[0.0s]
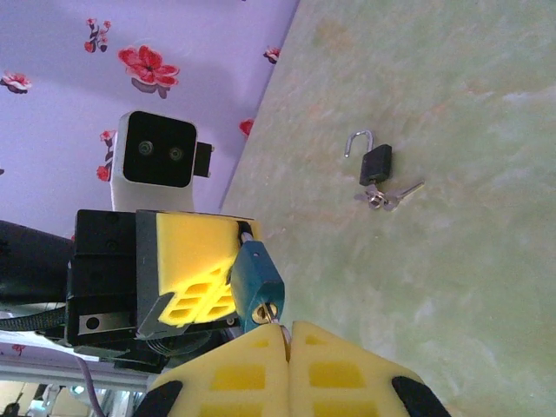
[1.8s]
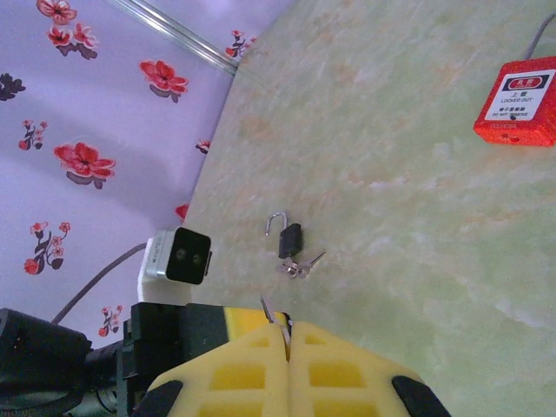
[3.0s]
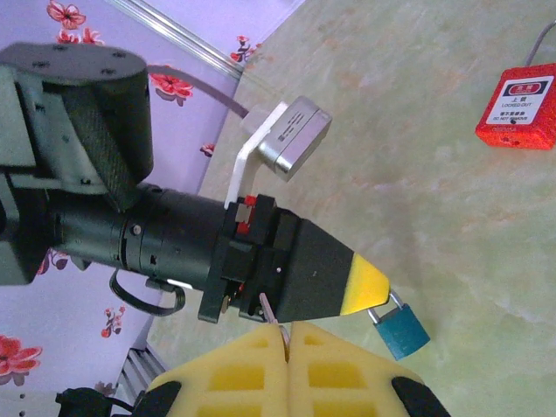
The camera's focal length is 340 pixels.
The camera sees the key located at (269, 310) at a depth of 0.180 m.
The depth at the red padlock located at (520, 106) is 0.197 m.
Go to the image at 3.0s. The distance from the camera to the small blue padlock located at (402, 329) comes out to 0.201 m.
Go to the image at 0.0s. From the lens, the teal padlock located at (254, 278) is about 0.111 m away.
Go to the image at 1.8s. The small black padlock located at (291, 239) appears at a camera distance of 0.343 m.
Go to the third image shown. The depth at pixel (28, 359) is 0.646 m.
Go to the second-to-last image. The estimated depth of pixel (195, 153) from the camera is 0.852 m.
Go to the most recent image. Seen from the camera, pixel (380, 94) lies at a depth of 0.349 m.
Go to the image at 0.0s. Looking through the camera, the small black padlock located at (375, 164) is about 0.285 m away.
